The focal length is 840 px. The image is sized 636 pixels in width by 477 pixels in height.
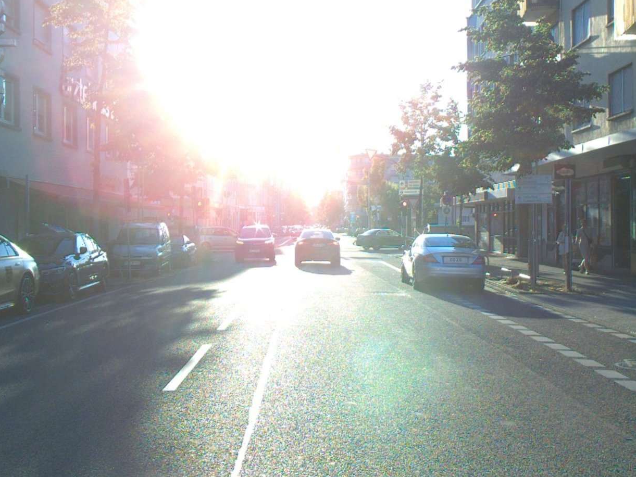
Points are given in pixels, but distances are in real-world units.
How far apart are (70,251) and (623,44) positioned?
1865cm

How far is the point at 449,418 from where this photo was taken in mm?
6795

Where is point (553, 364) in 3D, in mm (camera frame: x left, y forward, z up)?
(-2661, 9519, -1357)

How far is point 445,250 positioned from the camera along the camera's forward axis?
2095 centimetres

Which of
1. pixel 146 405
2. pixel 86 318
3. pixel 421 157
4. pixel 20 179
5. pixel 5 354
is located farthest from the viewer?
pixel 421 157

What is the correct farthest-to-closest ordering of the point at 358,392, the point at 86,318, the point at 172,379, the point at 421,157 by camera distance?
the point at 421,157, the point at 86,318, the point at 172,379, the point at 358,392

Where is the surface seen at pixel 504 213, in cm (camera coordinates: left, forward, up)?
(-988, 4451, 127)

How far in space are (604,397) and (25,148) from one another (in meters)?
24.6

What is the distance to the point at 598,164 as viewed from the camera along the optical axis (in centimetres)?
2981

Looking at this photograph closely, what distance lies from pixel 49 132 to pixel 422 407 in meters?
27.0

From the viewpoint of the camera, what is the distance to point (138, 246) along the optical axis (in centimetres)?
2771

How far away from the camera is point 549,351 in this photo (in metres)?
10.6

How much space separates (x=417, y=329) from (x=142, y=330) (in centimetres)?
400

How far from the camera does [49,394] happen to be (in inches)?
306

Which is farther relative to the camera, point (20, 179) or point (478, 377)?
point (20, 179)

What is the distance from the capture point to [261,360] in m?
9.40

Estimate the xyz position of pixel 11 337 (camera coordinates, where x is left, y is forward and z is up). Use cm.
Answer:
(436, 1199, -133)

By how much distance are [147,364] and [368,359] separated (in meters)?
2.49

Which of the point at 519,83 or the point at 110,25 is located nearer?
the point at 519,83

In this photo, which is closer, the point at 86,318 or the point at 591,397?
the point at 591,397

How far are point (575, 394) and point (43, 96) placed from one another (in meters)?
26.9

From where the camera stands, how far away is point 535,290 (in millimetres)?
21397

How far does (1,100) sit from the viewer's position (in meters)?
23.8
